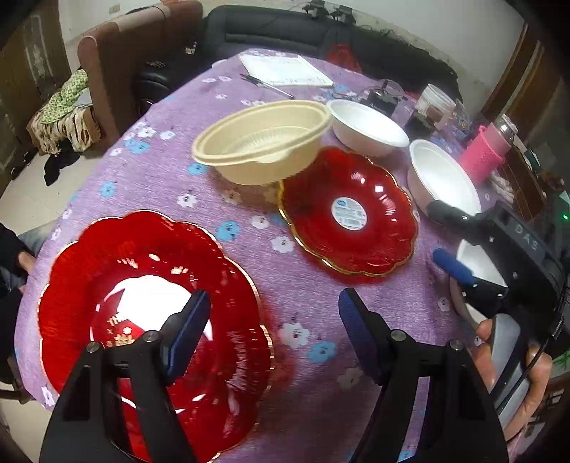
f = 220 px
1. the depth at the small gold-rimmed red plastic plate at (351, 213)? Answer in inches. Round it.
9in.
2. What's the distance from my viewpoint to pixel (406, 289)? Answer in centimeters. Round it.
20cm.
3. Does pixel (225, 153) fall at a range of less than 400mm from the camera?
Yes.
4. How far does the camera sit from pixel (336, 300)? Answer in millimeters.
189mm.
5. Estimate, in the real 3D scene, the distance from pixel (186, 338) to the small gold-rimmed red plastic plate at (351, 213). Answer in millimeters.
210mm.
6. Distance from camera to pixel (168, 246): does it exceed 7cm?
Yes.
